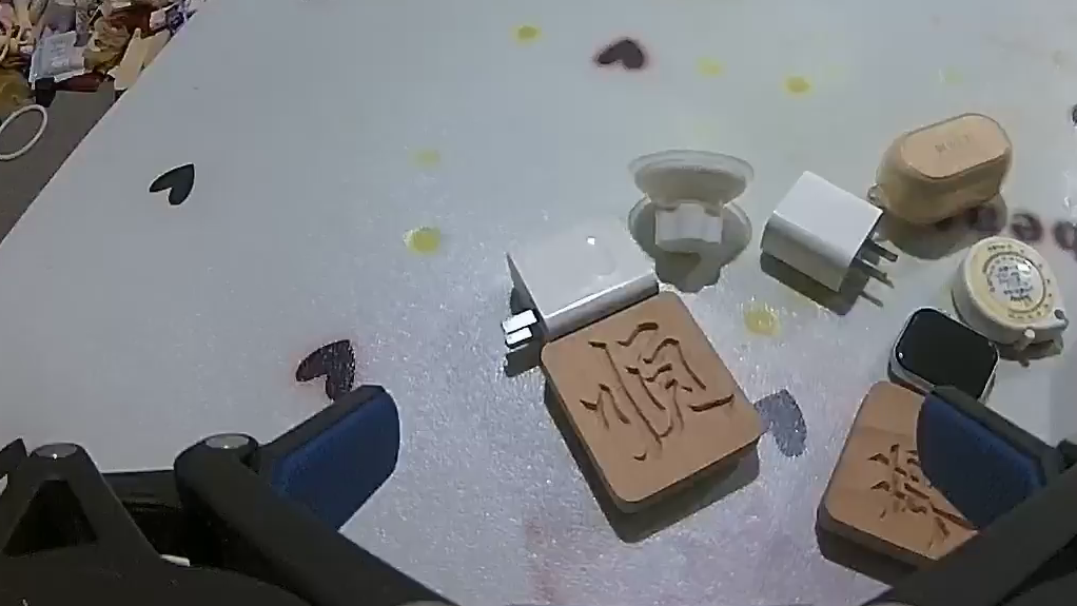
Taking x as the pixel column, increasing rightward, which object would argmax over x return: the carved wooden block located at (645, 390) or the white adapter located at (820, 229)?

the white adapter

In a per-half count of items, which half's total, left or right, does the white adapter located at (820, 229) not add to?

left

If the gripper ignored the item closer to the image's bottom edge, which of the round tape measure located at (1007, 295) or the carved wooden block located at (645, 390) would it pick?

the round tape measure

If the photo were cut along a vertical line running between the round tape measure located at (1007, 295) and the carved wooden block located at (645, 390), which piece would hold the carved wooden block located at (645, 390), the right or left one?

left

A graduated filter darkens the photo progressively toward its bottom edge. Which of the carved wooden block located at (645, 390) or the round tape measure located at (1007, 295) gets darkened more?

the carved wooden block

Should a rope on the round tape measure located at (1007, 295) be pulled leftwards to centre it in the frame?

yes

